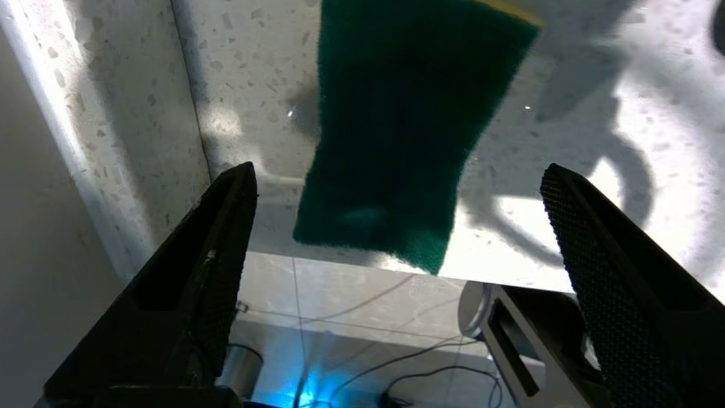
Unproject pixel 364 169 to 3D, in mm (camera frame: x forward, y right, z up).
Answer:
(142, 1, 12)

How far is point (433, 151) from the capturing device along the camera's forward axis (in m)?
0.134

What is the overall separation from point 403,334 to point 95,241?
1.717 m

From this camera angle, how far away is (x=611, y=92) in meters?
0.138

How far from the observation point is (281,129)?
164 mm

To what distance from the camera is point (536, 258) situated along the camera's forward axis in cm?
17.5

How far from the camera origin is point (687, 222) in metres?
0.157

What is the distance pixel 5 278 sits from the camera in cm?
10.9

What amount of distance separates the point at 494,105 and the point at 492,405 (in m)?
2.095

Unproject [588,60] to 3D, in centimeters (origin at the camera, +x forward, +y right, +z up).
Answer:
(13.4, 7.2, 4.6)

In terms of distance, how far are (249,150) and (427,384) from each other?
1948mm

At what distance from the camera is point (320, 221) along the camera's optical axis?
158 mm

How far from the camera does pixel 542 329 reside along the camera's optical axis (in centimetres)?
56.3

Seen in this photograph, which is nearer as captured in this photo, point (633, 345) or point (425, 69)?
point (633, 345)

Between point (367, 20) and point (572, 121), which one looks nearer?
point (367, 20)

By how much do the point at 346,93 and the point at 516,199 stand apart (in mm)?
79

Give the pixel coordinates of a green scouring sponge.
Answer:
(396,108)

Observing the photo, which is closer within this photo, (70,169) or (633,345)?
(633,345)
